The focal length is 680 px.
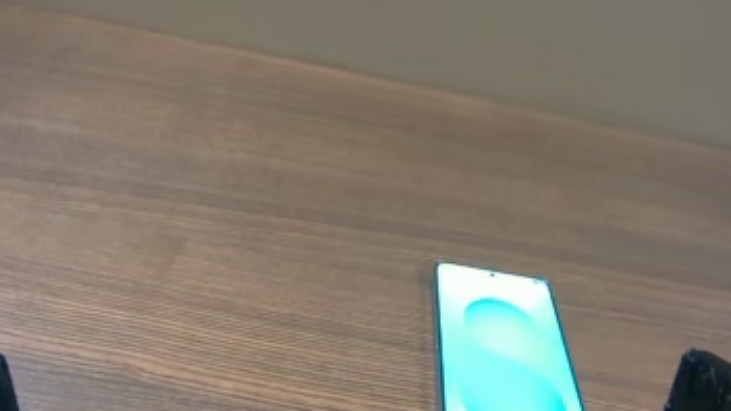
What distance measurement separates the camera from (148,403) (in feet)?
0.955

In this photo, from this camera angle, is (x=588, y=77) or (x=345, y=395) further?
(x=588, y=77)

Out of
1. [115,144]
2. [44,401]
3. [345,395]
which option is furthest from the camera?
[115,144]

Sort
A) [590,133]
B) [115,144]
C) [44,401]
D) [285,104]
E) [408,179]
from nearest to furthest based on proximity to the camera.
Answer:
[44,401] < [115,144] < [408,179] < [285,104] < [590,133]

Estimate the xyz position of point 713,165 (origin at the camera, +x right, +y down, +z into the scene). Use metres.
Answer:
(0.313, -0.037, 0.611)

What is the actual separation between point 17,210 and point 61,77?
0.561 ft

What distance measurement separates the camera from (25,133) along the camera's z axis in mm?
437

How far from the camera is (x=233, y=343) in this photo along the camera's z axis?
32.9 cm

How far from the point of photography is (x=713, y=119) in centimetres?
64.5

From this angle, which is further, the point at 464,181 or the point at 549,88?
the point at 549,88

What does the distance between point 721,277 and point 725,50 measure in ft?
0.823

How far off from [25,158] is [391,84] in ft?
1.062

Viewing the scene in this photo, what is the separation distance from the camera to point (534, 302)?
38.8 centimetres

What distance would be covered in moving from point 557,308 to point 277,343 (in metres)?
0.168

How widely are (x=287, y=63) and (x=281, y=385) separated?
1.201 feet

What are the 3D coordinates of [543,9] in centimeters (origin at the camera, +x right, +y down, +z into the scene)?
(15.8, -17.5, 59.0)

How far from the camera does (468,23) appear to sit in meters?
0.601

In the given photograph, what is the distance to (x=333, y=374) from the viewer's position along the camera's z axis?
0.325 meters

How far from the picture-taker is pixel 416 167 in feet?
1.646

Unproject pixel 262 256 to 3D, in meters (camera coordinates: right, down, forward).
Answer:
(-0.059, 0.028, 0.384)

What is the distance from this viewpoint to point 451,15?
59.7 cm

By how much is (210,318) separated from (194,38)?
36.2cm

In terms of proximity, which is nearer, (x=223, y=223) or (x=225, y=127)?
(x=223, y=223)
